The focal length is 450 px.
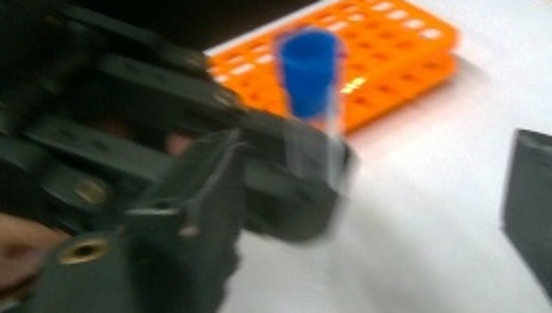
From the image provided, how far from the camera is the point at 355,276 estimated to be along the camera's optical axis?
0.849ft

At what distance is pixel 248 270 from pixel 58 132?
170 mm

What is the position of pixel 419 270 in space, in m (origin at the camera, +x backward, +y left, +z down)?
(-0.249, -0.081, 0.065)

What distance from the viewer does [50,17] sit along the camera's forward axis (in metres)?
0.161

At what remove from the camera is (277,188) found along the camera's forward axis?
13.4 cm

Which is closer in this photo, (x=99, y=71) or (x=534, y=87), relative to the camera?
(x=99, y=71)

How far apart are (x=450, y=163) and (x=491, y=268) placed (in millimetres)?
83

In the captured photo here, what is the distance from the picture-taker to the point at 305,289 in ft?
0.864

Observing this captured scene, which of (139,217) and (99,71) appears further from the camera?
(99,71)

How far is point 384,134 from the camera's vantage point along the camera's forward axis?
1.098ft

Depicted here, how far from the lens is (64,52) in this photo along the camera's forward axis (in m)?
0.160

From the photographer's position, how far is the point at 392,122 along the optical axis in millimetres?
341

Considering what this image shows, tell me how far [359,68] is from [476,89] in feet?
0.329

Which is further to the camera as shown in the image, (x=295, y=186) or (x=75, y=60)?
(x=75, y=60)

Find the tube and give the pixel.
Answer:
[312, 97]

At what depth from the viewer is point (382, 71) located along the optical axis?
31.5cm

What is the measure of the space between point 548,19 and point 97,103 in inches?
15.42

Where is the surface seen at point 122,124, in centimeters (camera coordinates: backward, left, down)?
(-17.5, 5.6, -1.2)
